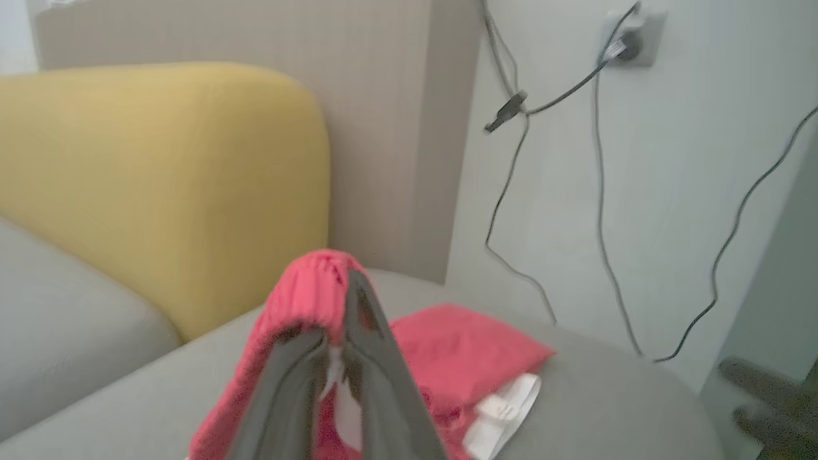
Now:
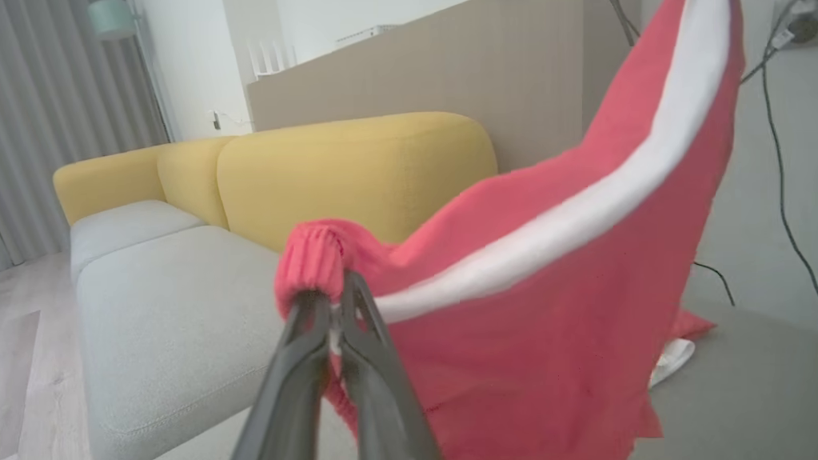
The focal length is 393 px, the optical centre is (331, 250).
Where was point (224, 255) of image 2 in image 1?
out of view
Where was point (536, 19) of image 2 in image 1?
out of view
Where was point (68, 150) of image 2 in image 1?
out of view
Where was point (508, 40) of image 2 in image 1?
out of view
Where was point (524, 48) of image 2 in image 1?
[367, 8]
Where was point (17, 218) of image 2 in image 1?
out of view
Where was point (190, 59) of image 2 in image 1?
out of view
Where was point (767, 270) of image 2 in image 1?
[574, 283]
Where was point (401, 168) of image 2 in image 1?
[200, 129]
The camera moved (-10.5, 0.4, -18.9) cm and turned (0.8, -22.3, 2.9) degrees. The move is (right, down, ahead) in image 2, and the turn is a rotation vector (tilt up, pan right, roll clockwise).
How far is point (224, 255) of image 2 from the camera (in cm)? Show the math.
In image 1: out of view, so can't triangulate
Depth ~ 118.6 cm
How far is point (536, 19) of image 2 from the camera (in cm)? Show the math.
In image 1: out of view, so can't triangulate
Depth ~ 72.5 cm
